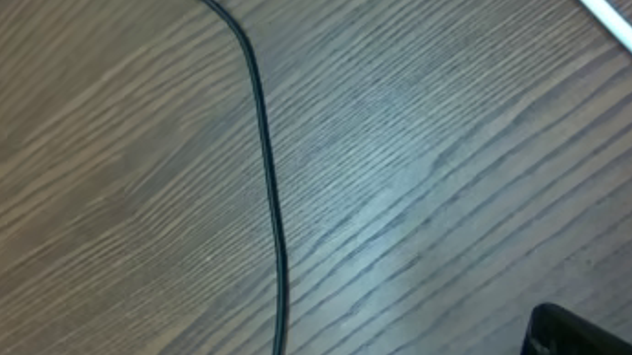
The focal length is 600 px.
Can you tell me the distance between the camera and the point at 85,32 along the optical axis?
384 mm

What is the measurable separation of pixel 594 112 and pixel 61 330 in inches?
13.05

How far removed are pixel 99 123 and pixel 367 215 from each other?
18.3 centimetres

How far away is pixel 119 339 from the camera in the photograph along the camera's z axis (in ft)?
1.189

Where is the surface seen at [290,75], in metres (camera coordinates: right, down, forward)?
(-0.016, -0.060, 0.347)

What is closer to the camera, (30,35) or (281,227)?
(281,227)

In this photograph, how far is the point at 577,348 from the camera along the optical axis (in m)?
0.089

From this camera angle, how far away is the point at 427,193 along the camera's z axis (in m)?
0.325

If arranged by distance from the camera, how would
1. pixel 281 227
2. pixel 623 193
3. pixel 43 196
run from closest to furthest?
pixel 623 193
pixel 281 227
pixel 43 196

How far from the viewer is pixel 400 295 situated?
1.066 feet

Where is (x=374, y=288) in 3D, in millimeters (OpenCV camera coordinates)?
(29, 57, 328)

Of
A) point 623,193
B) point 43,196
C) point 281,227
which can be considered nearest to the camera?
point 623,193

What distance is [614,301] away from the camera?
301mm

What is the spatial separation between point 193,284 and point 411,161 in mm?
145

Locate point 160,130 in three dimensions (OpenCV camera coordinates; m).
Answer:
(-0.098, -0.029, 0.365)

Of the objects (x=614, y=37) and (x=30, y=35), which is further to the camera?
(x=30, y=35)

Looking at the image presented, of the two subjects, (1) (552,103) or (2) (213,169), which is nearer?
(1) (552,103)

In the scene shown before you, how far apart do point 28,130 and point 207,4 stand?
0.512 feet

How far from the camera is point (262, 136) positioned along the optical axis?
0.348 m

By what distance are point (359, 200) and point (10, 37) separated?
278 millimetres

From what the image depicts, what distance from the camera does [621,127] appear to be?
30.5 centimetres

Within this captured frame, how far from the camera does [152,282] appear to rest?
360 mm

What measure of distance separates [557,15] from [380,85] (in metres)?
0.096
